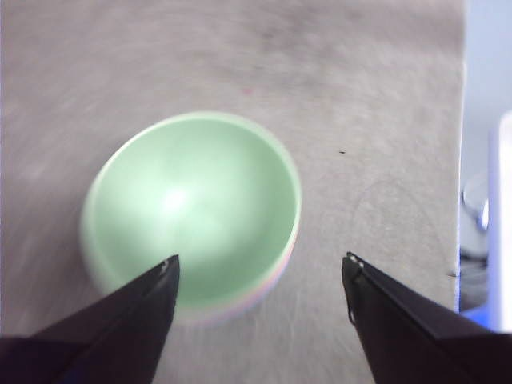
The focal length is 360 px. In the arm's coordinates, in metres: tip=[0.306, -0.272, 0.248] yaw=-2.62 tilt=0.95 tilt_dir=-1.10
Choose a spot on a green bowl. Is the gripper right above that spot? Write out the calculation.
Green bowl: pixel (192, 211)
Spot straight below the gripper: (247, 360)
Offset right in the picture ≈ -0.052 m
Offset up in the picture ≈ 0.111 m
Picture right, in the arm's axes = (cos(yaw), sin(yaw)) = (cos(-2.62), sin(-2.62)) = (-0.867, -0.498)
Picture up, in the arm's axes = (-sin(yaw), cos(yaw)) = (0.498, -0.867)
Move = offset right * picture right + offset up * picture up = -0.052 * (-0.867, -0.498) + 0.111 * (0.498, -0.867) = (0.100, -0.070) m
Target = tip + move = (0.306, -0.272) + (0.100, -0.070) = (0.406, -0.342) m
Distance to move = sqrt(0.100^2 + (-0.070)^2) = 0.122 m
Lined up (within 0.02 m)? 0.122 >= 0.02, so no
